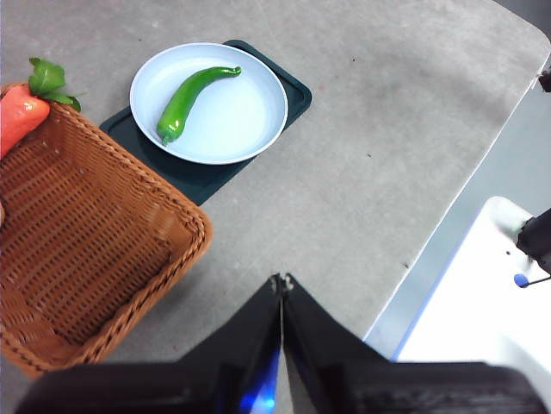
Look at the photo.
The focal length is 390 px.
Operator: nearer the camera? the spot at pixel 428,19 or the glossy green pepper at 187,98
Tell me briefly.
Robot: The glossy green pepper at 187,98, it seems.
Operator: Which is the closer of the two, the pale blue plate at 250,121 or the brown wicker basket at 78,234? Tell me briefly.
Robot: Pretty sure it's the brown wicker basket.
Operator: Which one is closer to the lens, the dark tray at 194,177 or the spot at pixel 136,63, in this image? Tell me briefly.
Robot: Closer: the dark tray at 194,177
